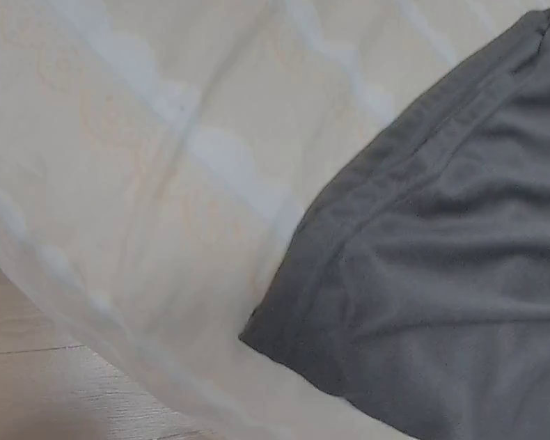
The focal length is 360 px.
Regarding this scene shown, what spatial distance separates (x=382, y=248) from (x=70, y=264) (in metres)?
0.113

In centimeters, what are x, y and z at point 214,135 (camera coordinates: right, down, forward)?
(-2.2, -3.0, 13.6)

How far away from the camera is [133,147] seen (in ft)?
0.422

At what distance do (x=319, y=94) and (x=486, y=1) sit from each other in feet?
0.657

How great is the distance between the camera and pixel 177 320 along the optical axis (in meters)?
0.122

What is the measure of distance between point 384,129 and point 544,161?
0.410 ft

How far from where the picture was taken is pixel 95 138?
12.7cm

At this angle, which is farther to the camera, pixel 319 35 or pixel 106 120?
pixel 319 35

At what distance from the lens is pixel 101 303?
12.2cm

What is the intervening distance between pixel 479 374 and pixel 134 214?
0.503 feet

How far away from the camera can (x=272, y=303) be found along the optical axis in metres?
0.119

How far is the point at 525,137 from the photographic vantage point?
187 millimetres

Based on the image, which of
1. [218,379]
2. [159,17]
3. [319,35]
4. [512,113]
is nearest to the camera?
[218,379]

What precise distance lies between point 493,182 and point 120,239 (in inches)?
6.61

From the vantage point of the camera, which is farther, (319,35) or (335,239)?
(319,35)

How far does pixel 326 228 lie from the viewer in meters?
0.135

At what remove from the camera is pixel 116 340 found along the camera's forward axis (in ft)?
0.434

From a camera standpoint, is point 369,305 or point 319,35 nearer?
point 369,305

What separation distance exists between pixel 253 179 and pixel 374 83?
3.20 inches

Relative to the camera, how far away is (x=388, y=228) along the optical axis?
14.3cm

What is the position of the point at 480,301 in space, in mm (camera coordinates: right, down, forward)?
(91, 35, 142)

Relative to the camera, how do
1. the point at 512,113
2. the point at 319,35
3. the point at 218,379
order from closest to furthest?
1. the point at 218,379
2. the point at 319,35
3. the point at 512,113

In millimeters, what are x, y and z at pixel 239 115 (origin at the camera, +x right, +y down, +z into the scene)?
(-14, -39, 141)
